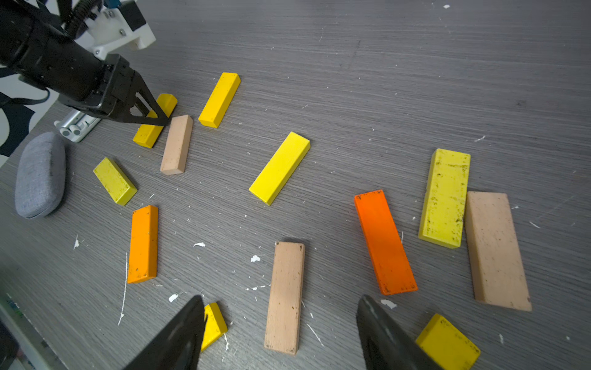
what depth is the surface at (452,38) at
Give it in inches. around 10.7 in
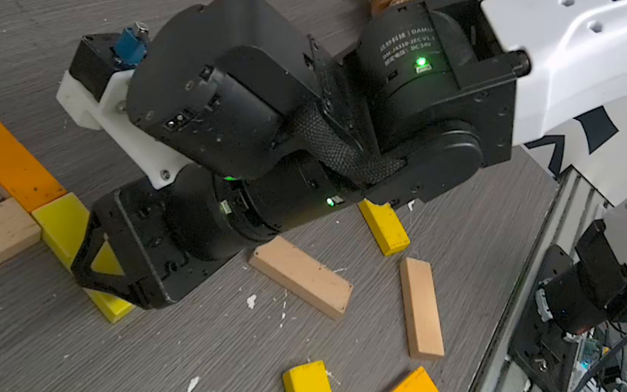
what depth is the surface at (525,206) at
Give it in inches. around 26.3 in
